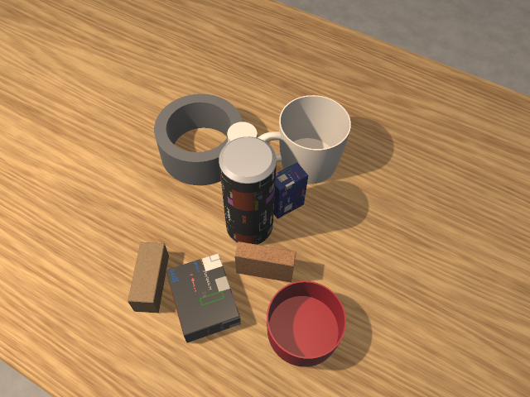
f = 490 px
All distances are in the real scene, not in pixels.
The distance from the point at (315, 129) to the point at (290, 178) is 0.117 m.
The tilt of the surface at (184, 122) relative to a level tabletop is 90°.
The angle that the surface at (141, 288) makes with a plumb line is 90°.
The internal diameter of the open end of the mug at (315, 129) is 0.077 m.
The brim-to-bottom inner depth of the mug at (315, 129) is 0.071 m.
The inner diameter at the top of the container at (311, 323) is 0.073 m.
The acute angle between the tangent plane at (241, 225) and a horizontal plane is 90°.
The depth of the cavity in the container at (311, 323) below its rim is 0.035 m.
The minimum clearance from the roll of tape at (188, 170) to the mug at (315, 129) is 0.017 m.
